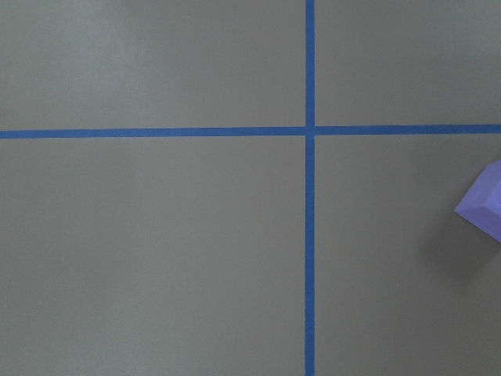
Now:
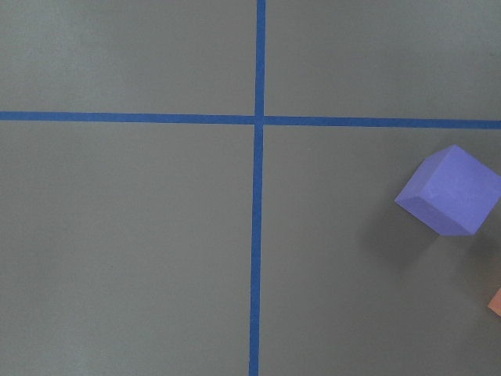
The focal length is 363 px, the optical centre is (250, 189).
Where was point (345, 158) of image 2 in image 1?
[400, 167]
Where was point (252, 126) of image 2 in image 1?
[303, 137]
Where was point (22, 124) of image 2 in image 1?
[83, 142]
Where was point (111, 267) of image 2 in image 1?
[168, 278]
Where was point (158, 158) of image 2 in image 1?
[211, 171]
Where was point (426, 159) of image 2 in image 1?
[487, 166]
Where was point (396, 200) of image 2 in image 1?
[456, 210]
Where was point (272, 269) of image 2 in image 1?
[327, 280]
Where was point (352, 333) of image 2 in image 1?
[412, 347]
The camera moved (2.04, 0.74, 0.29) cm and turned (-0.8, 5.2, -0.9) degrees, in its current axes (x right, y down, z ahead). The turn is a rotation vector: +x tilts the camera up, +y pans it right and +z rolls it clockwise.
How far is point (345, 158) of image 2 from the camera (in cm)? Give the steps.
Match in image 1: (400, 167)
Lens distortion: small
Without the rotation = (400, 167) rotated by (0.8, -5.2, 0.9) degrees = (363, 165)
Disparity in x = 363 - 345 = 18 px
Pixels from centre = 363 - 250 = 113 px
Depth = (focal length · move right - pixels from centre · move ahead) / disparity = (363 · 2.04 - 113 · 0.29) / 18 = (740.52 - 32.77) / 18 = 707.75 / 18 = 39.3 cm
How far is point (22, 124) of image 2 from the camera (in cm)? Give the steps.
Match in image 1: (83, 142)
Lens distortion: small
Without the rotation = (83, 142) rotated by (0.8, -5.2, 0.9) degrees = (42, 131)
Disparity in x = 42 - 22 = 20 px
Pixels from centre = 42 - 250 = -208 px
Depth = (focal length · move right - pixels from centre · move ahead) / disparity = (363 · 2.04 - (-208) · 0.29) / 20 = (740.52 - (-60.32)) / 20 = 800.84 / 20 = 40.0 cm
